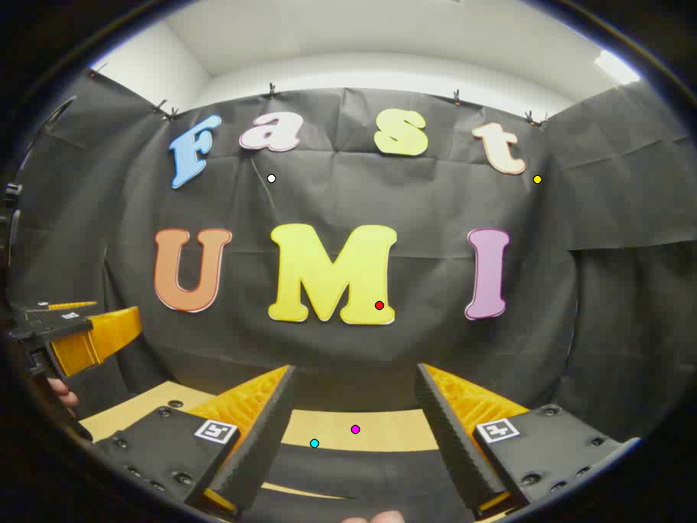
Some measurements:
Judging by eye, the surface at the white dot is 72.5 cm from the camera.
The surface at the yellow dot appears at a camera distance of 71.0 cm.
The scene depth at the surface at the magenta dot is 53.2 cm.
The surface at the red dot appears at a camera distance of 63.3 cm.
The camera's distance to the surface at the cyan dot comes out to 45.7 cm.
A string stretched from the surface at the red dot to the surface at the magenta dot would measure 41.7 cm.
